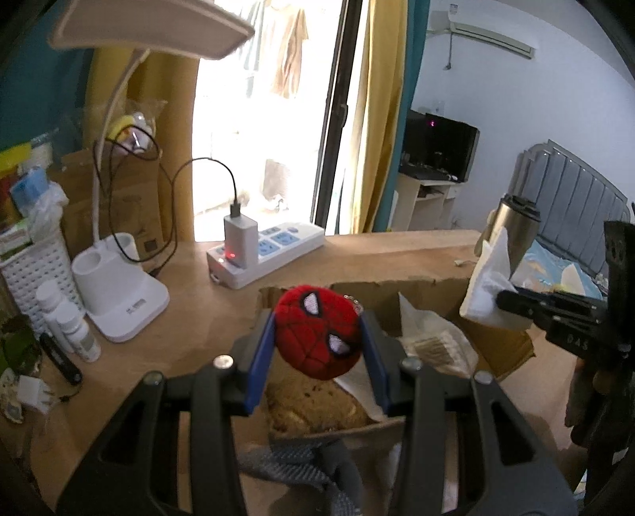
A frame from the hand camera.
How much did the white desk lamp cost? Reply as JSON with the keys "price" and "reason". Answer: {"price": null, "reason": "The photo can't show what the lamp cost."}
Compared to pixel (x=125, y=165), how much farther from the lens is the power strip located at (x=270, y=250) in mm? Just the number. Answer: 120
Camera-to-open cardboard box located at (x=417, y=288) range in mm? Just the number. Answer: 241
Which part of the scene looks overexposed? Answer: The bright area beyond the glass door
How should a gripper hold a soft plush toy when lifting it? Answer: Gently, with light, even pressure
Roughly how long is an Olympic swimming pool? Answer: An Olympic swimming pool is 50 metres long.
